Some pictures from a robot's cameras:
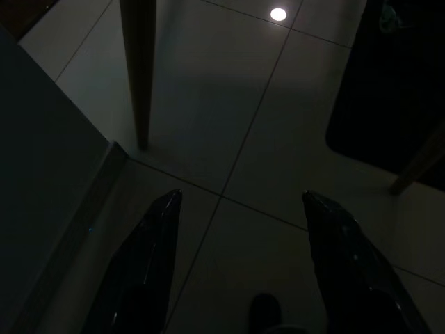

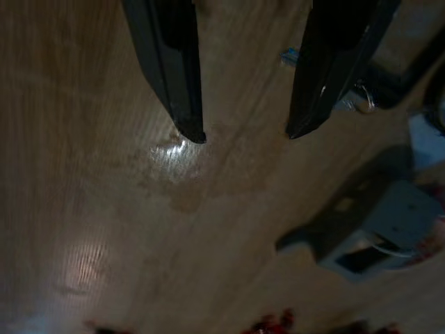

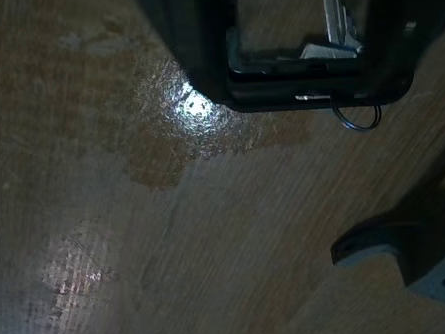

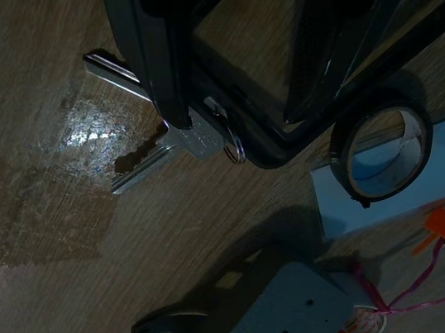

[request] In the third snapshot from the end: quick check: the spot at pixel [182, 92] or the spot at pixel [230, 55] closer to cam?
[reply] The spot at pixel [182, 92].
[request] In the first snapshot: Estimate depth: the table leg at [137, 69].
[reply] About 49.8 cm.
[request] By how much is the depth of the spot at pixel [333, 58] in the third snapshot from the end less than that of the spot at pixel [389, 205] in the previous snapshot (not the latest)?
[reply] 11.8 cm.
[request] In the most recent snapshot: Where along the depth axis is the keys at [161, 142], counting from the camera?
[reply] About 12.4 cm.
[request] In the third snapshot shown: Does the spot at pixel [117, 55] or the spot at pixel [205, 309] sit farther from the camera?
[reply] The spot at pixel [205, 309].
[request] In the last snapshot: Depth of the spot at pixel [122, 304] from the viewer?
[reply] About 18.5 cm.
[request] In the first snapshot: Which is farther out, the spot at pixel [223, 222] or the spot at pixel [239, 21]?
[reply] The spot at pixel [239, 21].
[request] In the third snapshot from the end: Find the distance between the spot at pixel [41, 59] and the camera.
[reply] About 13.7 cm.
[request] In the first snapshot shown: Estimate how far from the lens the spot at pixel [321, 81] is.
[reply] About 83.7 cm.
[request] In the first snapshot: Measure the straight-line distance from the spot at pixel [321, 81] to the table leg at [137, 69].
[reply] About 57.0 cm.
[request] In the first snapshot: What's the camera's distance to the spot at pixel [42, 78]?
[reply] About 44.3 cm.
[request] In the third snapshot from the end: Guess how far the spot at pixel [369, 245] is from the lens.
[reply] About 22.9 cm.
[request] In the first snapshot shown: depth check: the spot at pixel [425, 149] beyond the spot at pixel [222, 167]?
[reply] No.
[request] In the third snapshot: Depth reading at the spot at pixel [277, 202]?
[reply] About 17.8 cm.
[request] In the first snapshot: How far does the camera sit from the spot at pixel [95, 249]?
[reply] About 68.1 cm.
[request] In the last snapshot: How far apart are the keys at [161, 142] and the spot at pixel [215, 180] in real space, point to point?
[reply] About 3.2 cm.
